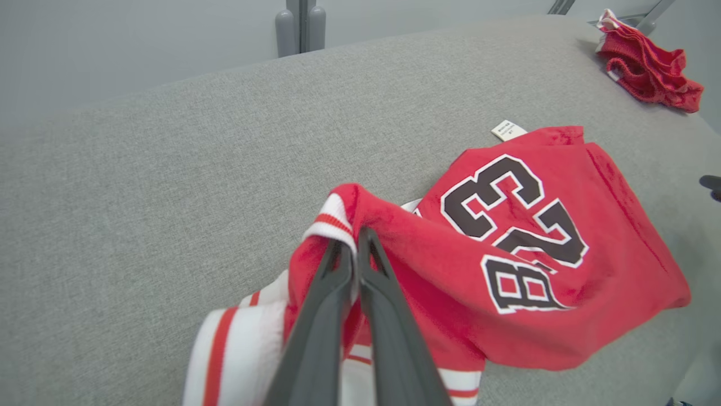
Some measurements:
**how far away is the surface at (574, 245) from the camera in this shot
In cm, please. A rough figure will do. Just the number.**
19

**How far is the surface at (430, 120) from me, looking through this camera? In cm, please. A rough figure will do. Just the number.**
28

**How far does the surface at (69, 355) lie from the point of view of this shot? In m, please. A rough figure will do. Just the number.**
0.16

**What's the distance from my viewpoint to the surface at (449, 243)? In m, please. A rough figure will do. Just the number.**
0.12

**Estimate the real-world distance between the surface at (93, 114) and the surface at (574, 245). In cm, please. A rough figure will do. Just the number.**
42

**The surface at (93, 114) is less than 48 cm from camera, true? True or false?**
True

